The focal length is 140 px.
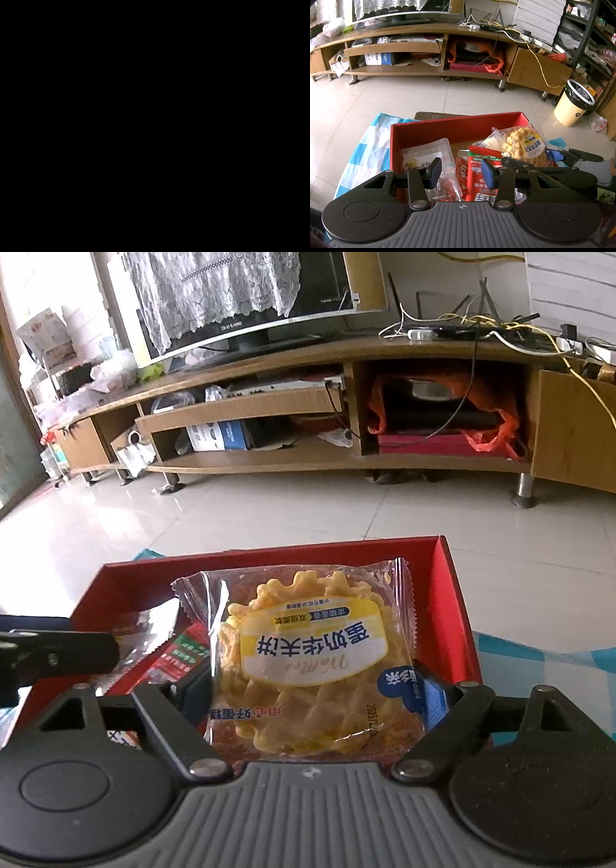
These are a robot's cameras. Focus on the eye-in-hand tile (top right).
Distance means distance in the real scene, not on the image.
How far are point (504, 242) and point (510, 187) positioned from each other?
0.04m

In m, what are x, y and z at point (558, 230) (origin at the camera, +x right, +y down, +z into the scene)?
(0.037, 0.039, 0.034)

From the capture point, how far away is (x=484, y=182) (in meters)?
0.18

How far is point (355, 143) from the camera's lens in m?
0.55

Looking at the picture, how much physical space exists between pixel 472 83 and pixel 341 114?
0.92 metres

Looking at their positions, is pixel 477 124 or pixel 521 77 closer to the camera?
pixel 477 124

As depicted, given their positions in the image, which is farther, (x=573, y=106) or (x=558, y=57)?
(x=573, y=106)

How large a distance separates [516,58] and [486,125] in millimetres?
607

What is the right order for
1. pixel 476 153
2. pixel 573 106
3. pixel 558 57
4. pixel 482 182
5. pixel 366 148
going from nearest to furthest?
pixel 482 182 → pixel 476 153 → pixel 366 148 → pixel 558 57 → pixel 573 106

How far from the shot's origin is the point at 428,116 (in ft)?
1.27

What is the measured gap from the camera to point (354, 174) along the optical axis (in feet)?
0.72

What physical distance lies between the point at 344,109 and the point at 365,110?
0.605 ft

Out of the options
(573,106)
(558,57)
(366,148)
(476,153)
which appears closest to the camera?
(476,153)

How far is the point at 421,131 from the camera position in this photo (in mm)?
259

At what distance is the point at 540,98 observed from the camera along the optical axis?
1.00m

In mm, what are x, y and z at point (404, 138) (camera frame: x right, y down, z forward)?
(-110, 18, 256)

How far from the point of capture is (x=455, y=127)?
10.97 inches

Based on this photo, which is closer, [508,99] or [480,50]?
[480,50]

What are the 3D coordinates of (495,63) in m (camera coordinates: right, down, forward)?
(0.198, -0.395, 0.795)

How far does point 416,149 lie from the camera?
240 millimetres

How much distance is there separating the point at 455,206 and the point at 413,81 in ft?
3.21

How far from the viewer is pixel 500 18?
0.75 meters

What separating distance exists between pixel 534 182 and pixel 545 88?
94.1cm
